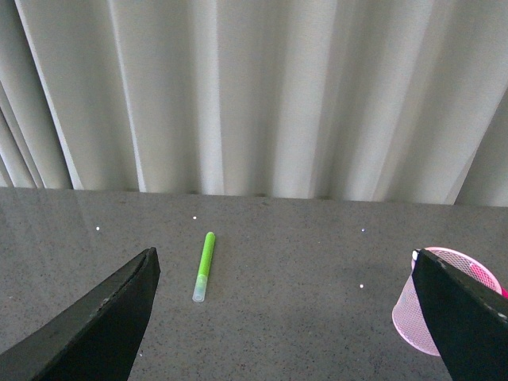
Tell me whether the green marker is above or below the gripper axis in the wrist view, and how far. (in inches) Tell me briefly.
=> I'd say 10.2 in down.
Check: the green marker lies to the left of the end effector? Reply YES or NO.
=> YES
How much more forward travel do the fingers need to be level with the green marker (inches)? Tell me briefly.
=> Around 9.2 in forward.
